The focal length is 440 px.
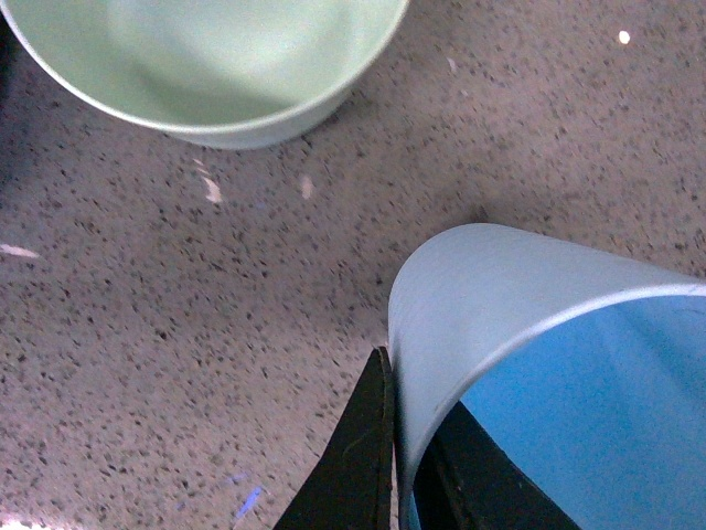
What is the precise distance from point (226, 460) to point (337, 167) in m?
0.113

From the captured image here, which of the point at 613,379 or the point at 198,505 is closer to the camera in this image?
the point at 613,379

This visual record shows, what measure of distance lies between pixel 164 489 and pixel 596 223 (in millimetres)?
188

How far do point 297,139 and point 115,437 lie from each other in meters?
0.124

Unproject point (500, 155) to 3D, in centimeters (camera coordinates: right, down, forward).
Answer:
(5.8, -4.6, 17.4)

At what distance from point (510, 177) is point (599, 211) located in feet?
0.127

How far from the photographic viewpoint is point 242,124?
11.7 centimetres

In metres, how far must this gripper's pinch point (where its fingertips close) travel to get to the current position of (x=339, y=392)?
0.062

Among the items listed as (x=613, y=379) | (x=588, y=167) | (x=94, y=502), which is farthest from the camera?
(x=588, y=167)

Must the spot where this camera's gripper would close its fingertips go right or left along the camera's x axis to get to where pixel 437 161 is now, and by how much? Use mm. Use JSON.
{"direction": "right", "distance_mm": 24}

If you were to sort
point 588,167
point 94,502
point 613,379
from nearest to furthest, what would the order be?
point 613,379 → point 94,502 → point 588,167

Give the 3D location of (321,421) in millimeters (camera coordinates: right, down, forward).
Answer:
(-11, 53, 156)

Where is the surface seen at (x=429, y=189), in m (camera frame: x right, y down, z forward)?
(0.030, -0.031, 0.170)

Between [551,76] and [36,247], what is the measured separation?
208 mm

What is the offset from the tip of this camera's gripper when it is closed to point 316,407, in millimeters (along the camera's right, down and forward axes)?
(-22, 27, 55)

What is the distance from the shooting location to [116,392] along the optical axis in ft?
0.498

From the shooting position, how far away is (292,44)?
16.6cm

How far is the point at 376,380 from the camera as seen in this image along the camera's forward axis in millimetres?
85

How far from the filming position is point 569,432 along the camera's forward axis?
125 mm

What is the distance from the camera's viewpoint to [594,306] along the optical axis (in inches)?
2.38

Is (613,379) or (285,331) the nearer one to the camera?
(613,379)

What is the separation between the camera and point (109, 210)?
6.24 inches

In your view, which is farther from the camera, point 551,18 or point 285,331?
point 551,18

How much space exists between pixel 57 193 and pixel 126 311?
0.164ft

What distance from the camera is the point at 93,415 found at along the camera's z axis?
0.150 metres

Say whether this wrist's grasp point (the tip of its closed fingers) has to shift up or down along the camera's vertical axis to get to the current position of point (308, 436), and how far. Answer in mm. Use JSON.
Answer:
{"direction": "down", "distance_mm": 37}

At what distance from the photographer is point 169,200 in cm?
16.1
